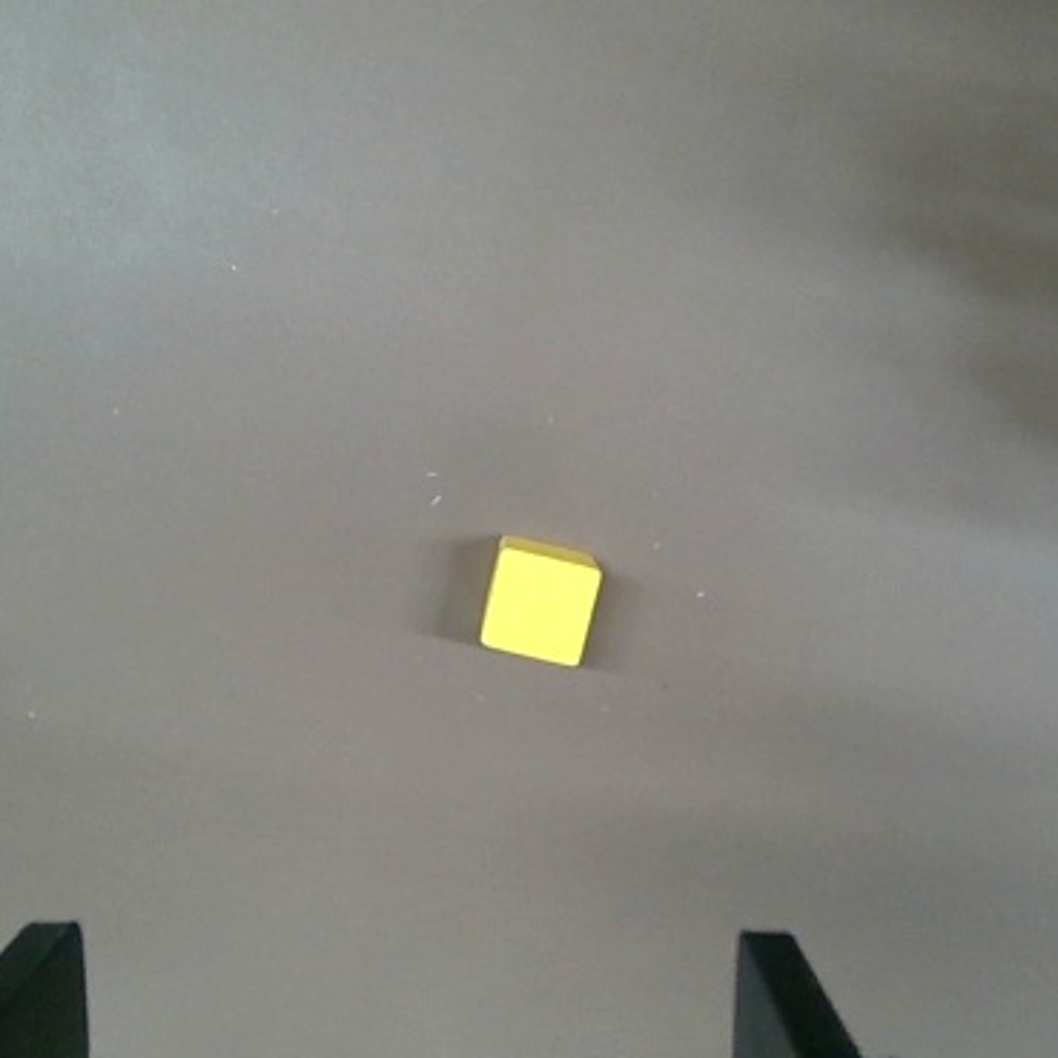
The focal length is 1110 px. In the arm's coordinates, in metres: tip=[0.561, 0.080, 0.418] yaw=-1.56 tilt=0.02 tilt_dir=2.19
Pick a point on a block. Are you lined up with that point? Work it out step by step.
Block: at (543, 603)
Where the gripper would land: (477, 567)
Gap right in the picture ~ 0.032 m
Gap up in the picture ~ -0.011 m
Picture right, in the arm's axes = (cos(yaw), sin(yaw)) = (cos(-1.56), sin(-1.56)) = (0.011, -1.000)
Picture up, in the arm's axes = (-sin(yaw), cos(yaw)) = (1.000, 0.011)
Move = gap right * picture right + gap up * picture up = 0.032 * (0.011, -1.000) + (-0.011) * (1.000, 0.011) = (-0.011, -0.032) m
Goal = tip + move = (0.561, 0.080) + (-0.011, -0.032) = (0.550, 0.048) m
Distance to move = sqrt((-0.011)**2 + (-0.032)**2) = 0.034 m
Lined up (within 0.02 m)? 0.034 >= 0.02, so no
